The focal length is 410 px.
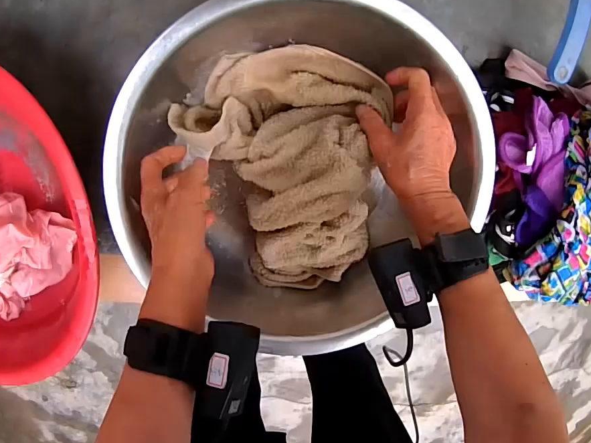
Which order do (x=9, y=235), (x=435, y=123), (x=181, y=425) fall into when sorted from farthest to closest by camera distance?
(x=9, y=235), (x=435, y=123), (x=181, y=425)

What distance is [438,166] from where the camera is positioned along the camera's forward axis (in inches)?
12.63

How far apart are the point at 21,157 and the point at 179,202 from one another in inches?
9.19

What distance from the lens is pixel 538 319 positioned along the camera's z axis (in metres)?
1.159

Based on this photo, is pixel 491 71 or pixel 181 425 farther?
pixel 491 71

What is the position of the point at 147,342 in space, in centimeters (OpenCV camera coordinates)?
(-10.2, 8.3, 26.1)

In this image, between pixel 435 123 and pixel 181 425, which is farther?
pixel 435 123

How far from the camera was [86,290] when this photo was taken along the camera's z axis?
1.114 feet

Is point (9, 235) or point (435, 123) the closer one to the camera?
point (435, 123)

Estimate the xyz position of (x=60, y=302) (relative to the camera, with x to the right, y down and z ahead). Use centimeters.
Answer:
(-26.9, 9.0, 40.9)

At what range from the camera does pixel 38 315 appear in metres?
0.403

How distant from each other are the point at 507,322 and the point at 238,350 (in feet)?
0.643

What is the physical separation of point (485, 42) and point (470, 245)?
26.6cm

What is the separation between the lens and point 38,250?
379mm

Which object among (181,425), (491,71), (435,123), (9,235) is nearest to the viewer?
(181,425)

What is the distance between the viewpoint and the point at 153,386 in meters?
0.250

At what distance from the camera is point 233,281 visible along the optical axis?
0.438m

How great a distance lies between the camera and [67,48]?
14.06 inches

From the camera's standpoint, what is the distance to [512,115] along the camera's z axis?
380 millimetres

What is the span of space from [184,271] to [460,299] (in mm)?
204

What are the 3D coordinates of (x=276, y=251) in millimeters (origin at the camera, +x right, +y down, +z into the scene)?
(-19, 29, 408)

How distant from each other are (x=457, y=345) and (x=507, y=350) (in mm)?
41

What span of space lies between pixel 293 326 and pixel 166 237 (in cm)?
18.7
